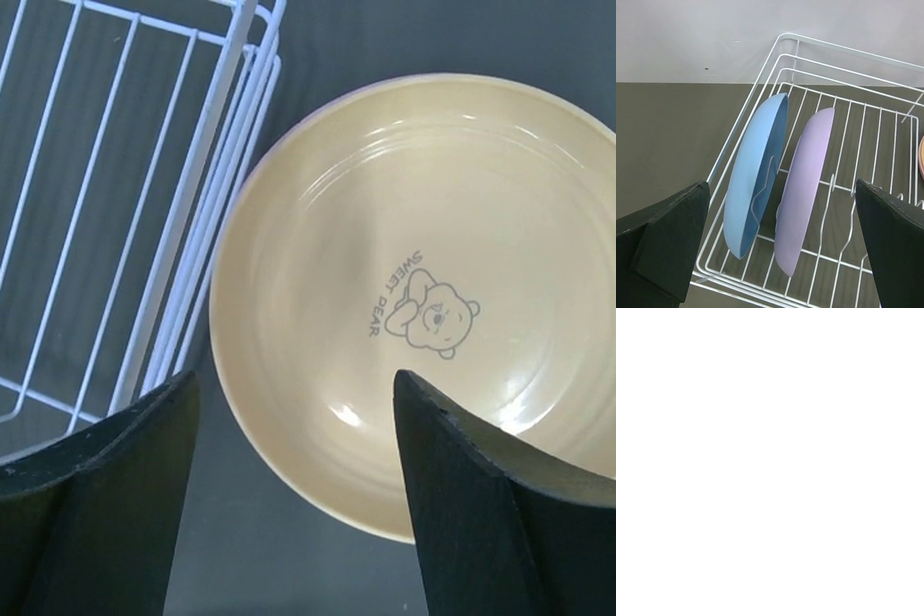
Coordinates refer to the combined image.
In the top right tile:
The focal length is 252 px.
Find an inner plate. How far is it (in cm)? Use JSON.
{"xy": [805, 187], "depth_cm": 21.7}
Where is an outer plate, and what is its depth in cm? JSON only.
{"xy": [753, 172], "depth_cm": 21.4}
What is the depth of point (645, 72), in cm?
48.4
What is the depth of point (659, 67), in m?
0.48
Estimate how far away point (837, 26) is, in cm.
42.1
